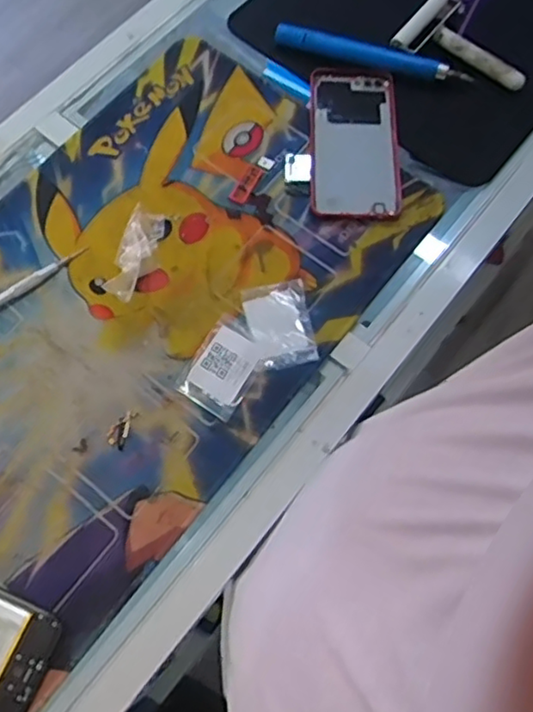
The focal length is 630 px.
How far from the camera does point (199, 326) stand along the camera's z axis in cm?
49.5

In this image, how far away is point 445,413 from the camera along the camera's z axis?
304mm

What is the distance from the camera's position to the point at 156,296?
0.503m

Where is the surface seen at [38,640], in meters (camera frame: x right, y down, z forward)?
(-0.146, 0.181, 0.419)

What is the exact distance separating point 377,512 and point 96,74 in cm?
48.1

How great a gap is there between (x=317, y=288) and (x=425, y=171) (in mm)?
147

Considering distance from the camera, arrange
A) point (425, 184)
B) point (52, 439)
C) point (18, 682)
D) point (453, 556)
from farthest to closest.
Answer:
point (425, 184) > point (52, 439) > point (18, 682) > point (453, 556)

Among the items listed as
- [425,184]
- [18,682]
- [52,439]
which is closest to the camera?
[18,682]

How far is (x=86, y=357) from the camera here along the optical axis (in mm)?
488

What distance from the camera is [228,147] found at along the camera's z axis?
1.808ft

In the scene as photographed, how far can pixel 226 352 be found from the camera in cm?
48.1

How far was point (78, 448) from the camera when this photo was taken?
0.465 m

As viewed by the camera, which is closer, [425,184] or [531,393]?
[531,393]

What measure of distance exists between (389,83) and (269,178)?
0.148 meters

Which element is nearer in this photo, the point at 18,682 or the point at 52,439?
the point at 18,682

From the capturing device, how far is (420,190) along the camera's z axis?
1.727ft

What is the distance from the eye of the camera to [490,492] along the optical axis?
9.74 inches

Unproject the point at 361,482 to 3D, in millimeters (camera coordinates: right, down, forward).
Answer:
(50, 66, 336)

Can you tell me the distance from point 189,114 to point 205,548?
370 mm

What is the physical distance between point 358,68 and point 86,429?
15.57 inches

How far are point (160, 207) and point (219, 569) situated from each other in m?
0.290

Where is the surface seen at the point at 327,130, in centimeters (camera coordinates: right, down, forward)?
(5.6, -20.4, 56.3)
